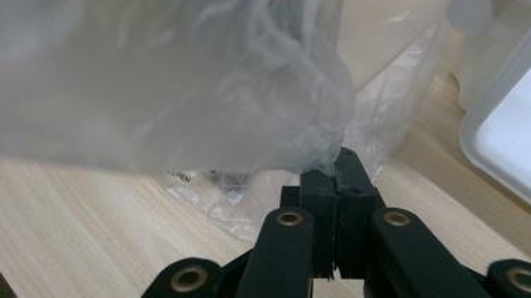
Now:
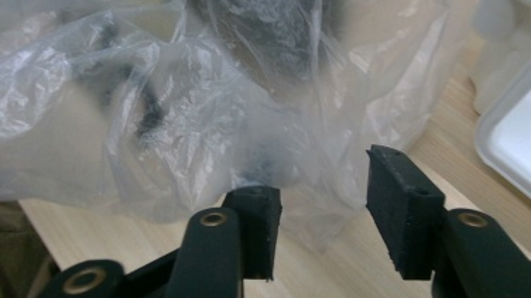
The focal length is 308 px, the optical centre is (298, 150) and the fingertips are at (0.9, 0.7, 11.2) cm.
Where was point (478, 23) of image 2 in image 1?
[454, 16]
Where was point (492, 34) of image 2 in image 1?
[470, 26]
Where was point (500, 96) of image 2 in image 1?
[484, 94]
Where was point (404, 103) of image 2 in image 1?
[388, 112]
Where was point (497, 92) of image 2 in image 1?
[482, 87]
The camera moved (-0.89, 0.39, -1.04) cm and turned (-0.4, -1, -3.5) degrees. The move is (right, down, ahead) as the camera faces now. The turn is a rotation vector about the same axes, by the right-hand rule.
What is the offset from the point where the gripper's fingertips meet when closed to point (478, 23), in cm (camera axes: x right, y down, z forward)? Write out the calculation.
Same point in image 1: (454, 16)
Lens distortion: small
Corrected for the turn = (454, 16) rotated by (0.4, 1, 3.5) degrees = (469, 22)
Shift in x = 469 - 478 = -9 px, too small to triangulate
Depth ~ 12.0 cm
Right of the camera = (x - centre x) * depth / focal length = (478 - 298) * 12.0 / 308 = 7.0 cm
Down from the camera = (y - centre y) * depth / focal length = (23 - 150) * 12.0 / 308 = -4.9 cm
From the fingertips = (right, down, depth) - fingertips = (7.0, -4.9, 12.0) - (0.9, 0.7, 11.2) = (6.1, -5.6, 0.8) cm
Between the fingers? no
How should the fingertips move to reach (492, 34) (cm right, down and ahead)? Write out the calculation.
Same point in image 1: (470, 26)
Lens distortion: small
Corrected for the turn = (470, 26) rotated by (0.4, 1, 3.5) degrees = (485, 33)
Shift in x = 485 - 492 = -7 px, too small to triangulate
Depth ~ 11.8 cm
Right of the camera = (x - centre x) * depth / focal length = (492 - 298) * 11.8 / 308 = 7.4 cm
Down from the camera = (y - centre y) * depth / focal length = (34 - 150) * 11.8 / 308 = -4.4 cm
From the fingertips = (right, down, depth) - fingertips = (7.4, -4.4, 11.8) - (0.9, 0.7, 11.2) = (6.5, -5.1, 0.6) cm
Between the fingers? no
